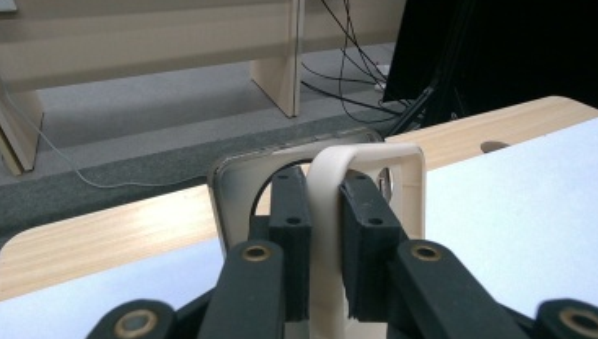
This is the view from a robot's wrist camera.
Relative to the camera, the surface at (491, 62) sits at a depth of 129 cm.
In this photo, of the surface at (396, 87) and the surface at (225, 67), the one closer to the camera is the surface at (396, 87).
The surface at (338, 82) is at a depth of 216 cm.
Of the surface at (153, 59) and the surface at (25, 20), the one sitting further away is the surface at (153, 59).
The vector from the surface at (25, 20) to the surface at (491, 62) has a length of 161 cm.
In this image, the depth of the surface at (12, 154) is roughly 134 cm.
